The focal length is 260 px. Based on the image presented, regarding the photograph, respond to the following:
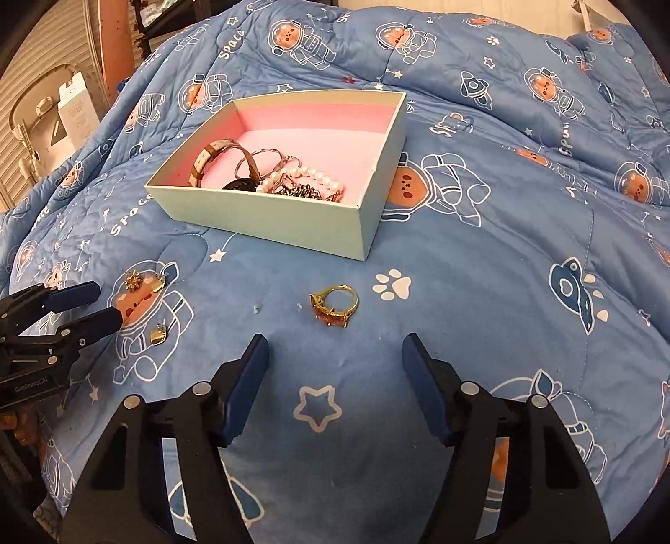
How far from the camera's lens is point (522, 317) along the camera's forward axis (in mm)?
115

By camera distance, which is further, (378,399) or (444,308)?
(444,308)

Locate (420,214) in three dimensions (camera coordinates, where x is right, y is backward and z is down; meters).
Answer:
(0.060, -0.169, -0.039)

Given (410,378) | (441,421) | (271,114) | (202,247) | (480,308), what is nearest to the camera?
(441,421)

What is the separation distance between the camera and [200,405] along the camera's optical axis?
0.065 meters

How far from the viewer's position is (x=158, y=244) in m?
0.188

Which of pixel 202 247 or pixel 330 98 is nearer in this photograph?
pixel 202 247

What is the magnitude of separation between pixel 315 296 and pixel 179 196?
0.134 meters

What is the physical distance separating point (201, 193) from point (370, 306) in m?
0.132

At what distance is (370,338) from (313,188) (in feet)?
0.405

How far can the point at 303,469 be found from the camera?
3.33 inches

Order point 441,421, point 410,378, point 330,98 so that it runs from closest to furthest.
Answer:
point 441,421, point 410,378, point 330,98

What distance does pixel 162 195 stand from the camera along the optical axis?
6.94 inches

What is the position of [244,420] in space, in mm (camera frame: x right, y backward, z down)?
(-32, -77, 54)

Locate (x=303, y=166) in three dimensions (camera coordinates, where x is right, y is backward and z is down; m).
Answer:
(-0.027, -0.216, -0.093)

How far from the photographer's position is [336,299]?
0.454 feet

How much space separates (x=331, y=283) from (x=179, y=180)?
19.2cm

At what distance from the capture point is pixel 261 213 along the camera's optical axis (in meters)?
0.149

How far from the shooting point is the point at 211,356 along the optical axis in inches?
4.80

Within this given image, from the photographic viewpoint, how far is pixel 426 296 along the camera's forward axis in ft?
0.433

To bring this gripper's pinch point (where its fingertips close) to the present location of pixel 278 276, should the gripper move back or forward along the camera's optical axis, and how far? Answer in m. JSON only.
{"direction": "forward", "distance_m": 0.023}

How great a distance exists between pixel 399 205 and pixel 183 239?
0.579 feet

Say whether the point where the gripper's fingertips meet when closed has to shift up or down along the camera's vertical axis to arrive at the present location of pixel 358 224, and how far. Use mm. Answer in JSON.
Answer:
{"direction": "up", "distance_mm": 59}

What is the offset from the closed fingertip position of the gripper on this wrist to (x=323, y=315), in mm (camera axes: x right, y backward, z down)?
(-7, -1, -13)

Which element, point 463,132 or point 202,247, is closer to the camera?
point 202,247

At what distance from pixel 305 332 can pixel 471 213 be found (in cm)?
13.9

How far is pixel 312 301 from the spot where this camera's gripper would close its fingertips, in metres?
0.025
